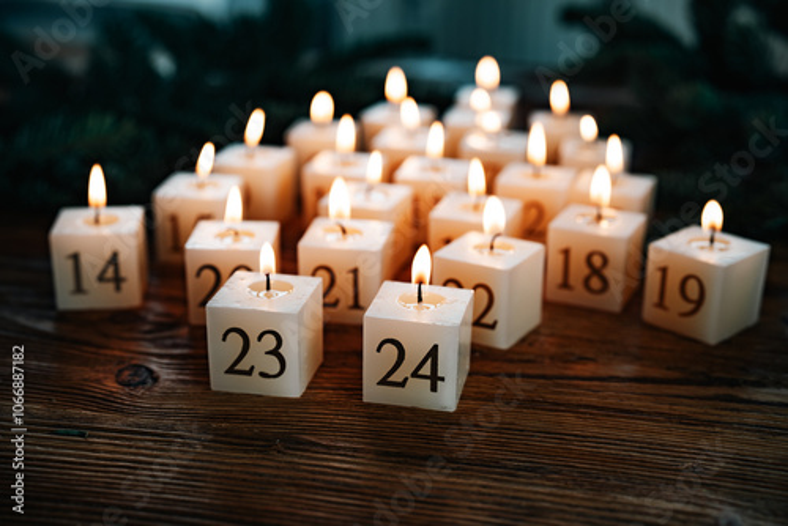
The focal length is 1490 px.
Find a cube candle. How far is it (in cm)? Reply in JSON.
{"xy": [705, 282], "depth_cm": 73.3}
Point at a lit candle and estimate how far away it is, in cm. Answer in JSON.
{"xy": [418, 342], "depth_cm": 65.9}
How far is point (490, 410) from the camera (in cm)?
67.1
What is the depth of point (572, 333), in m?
0.75
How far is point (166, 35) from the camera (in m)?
0.94
